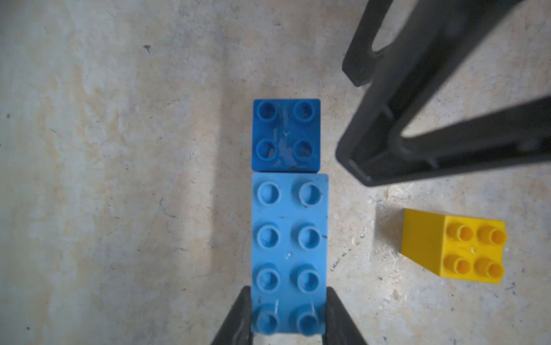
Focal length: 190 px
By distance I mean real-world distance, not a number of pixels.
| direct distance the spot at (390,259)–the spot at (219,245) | 12 cm. |
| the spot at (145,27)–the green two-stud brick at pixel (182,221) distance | Green two-stud brick not visible. |
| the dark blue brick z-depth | 8 cm. |
